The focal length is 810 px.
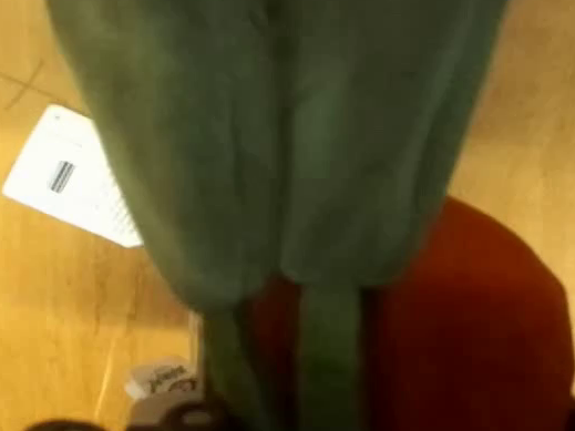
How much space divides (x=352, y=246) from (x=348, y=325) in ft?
0.04

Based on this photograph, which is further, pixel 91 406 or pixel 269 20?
pixel 91 406

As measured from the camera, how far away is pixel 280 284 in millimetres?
143

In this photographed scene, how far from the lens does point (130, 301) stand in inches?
10.04

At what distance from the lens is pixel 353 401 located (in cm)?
13.3

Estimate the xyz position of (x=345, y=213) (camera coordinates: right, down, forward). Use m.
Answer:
(0.010, 0.000, 0.141)

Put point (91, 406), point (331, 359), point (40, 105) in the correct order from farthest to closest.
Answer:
point (91, 406), point (40, 105), point (331, 359)

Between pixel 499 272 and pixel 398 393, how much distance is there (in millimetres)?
32

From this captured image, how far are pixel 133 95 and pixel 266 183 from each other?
0.094ft

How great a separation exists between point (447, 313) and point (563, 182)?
11.2cm

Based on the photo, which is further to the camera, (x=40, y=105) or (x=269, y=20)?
(x=40, y=105)

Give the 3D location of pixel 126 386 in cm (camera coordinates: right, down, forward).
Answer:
(-5.7, 6.1, 28.3)

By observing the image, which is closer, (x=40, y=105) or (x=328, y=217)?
(x=328, y=217)

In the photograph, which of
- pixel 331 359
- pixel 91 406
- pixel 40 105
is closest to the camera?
pixel 331 359

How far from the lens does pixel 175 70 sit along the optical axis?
13.9 cm

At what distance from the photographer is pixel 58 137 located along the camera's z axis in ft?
0.68

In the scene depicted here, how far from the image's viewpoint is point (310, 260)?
141mm

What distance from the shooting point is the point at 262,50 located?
141mm

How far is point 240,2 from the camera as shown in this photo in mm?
140

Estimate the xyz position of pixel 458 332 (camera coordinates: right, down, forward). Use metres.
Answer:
(0.029, 0.021, 0.144)

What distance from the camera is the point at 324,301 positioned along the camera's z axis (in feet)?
0.46

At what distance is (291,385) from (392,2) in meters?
0.07

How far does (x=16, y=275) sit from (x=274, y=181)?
131 mm
